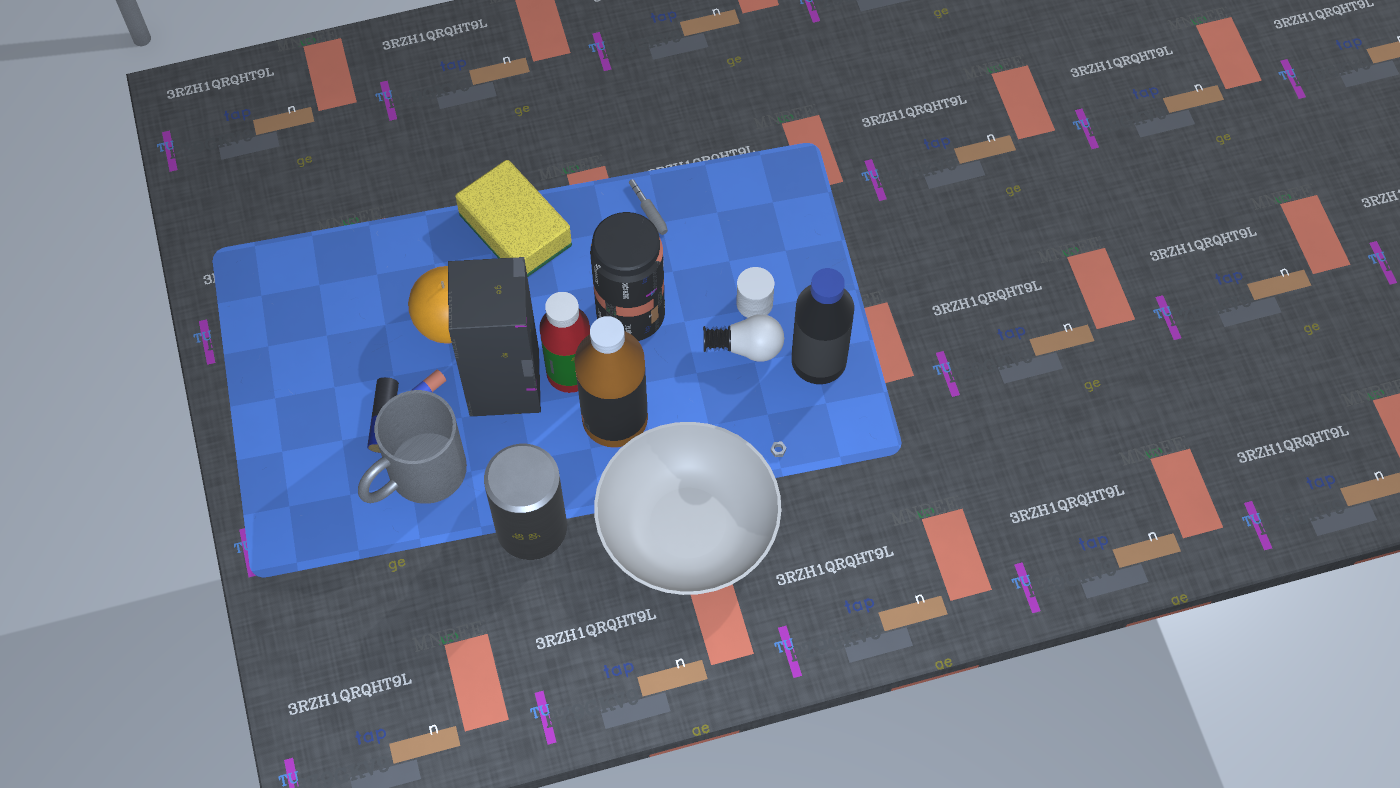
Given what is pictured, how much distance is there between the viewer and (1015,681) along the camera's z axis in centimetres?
269.5

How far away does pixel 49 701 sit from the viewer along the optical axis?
8.806ft

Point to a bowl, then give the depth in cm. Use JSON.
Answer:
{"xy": [687, 508], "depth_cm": 187.7}

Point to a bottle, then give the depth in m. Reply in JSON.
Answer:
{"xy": [562, 339], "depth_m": 1.843}

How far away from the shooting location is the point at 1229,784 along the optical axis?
263.4cm

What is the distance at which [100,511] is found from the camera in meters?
2.803

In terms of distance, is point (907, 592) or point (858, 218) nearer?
point (907, 592)

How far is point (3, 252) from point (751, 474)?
1.575 m

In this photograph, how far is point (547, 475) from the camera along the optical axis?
1.763m

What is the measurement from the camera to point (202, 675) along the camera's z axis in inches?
106.29

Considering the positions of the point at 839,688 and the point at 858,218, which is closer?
the point at 839,688

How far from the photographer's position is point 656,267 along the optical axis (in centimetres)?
185.1

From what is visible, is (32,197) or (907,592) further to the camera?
(32,197)

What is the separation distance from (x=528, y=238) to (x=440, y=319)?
12.8 centimetres

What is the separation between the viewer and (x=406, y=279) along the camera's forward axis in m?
1.988

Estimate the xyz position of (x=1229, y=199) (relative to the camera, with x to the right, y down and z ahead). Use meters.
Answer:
(0.531, -0.195, 2.027)

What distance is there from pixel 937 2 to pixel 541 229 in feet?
1.658

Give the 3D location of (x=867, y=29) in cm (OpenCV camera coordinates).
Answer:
(17.6, -38.2, 211.8)

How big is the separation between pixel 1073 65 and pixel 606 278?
0.585 metres
